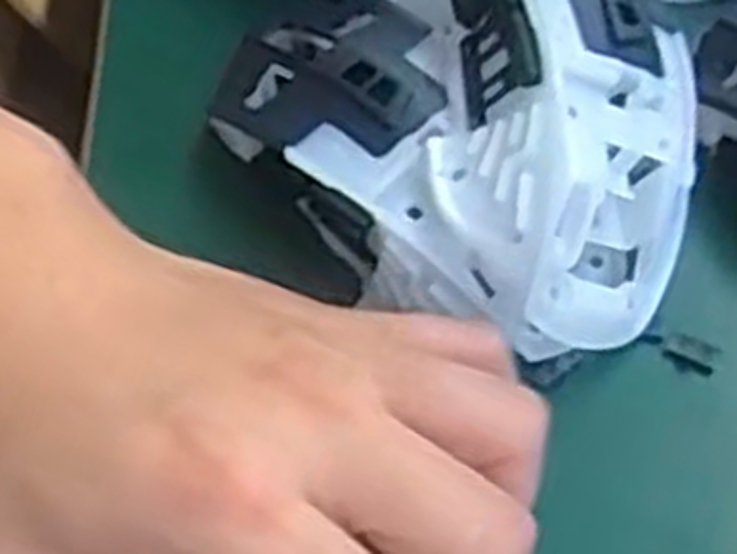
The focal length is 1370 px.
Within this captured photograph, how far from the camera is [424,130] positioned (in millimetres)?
327

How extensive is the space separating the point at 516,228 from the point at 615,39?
50mm

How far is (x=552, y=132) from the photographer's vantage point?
306mm

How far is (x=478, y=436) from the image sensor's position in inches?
10.98

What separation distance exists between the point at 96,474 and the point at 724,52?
0.656 ft

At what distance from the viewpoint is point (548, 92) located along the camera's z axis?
305mm

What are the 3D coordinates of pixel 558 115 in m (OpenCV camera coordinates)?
(0.042, -0.036, 0.306)

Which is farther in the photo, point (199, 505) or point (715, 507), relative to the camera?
point (715, 507)

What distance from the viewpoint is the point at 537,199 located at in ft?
1.009

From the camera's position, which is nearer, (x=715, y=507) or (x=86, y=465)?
(x=86, y=465)

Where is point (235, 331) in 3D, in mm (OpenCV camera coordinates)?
(-28, 11, 285)

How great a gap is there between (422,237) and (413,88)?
1.50 inches

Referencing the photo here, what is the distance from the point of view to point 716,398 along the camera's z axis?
332 millimetres

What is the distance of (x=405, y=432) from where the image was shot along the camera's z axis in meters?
0.274

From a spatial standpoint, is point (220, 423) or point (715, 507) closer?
point (220, 423)

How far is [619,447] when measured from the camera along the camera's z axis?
0.326 metres

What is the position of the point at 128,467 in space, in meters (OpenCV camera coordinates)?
(-0.046, 0.036, 0.260)

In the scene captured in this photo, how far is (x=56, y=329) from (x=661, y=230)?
143 mm

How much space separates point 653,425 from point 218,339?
4.47 inches

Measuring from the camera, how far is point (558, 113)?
306 millimetres

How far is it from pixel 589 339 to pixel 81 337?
0.383 ft
